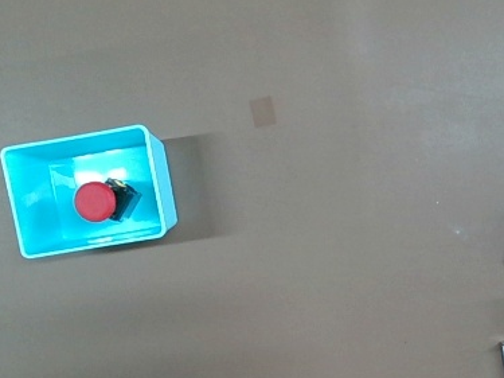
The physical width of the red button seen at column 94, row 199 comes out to 4 cm.
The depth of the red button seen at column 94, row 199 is 49 cm.
